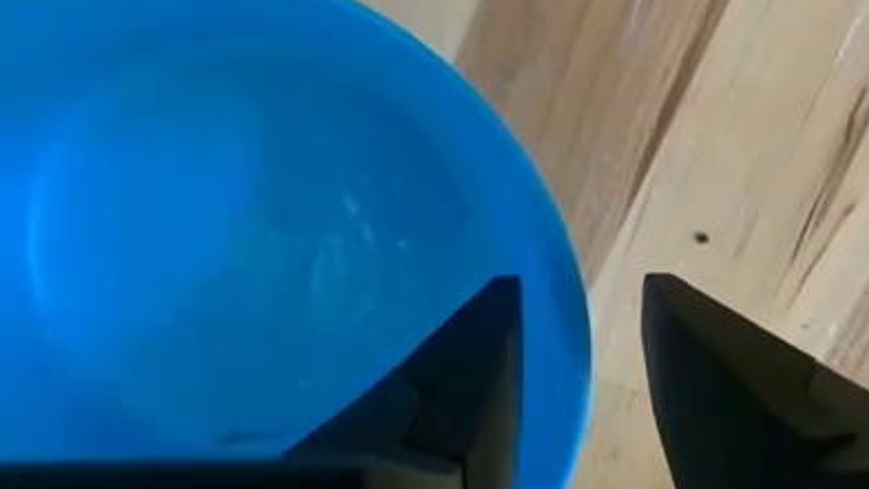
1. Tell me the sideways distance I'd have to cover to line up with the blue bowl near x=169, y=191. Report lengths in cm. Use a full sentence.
The lateral shift required before the jaws line up with the blue bowl near x=169, y=191 is 8.4 cm left.
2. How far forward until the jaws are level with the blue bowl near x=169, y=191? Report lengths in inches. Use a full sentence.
Moving straight along its axis, the tool tip reaches the level of the blue bowl near x=169, y=191 after 1.6 in.
